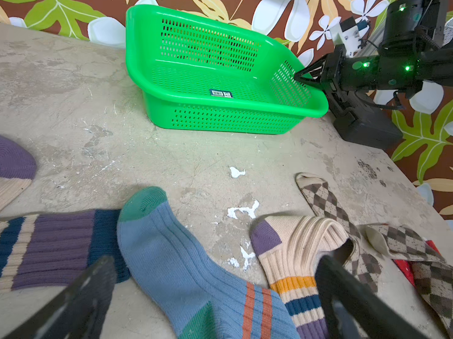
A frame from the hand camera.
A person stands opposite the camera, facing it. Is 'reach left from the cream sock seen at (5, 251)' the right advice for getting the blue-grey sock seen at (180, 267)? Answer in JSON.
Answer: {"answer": "yes"}
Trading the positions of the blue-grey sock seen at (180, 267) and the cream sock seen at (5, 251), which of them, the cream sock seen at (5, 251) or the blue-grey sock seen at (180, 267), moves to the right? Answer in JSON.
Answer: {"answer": "the cream sock"}
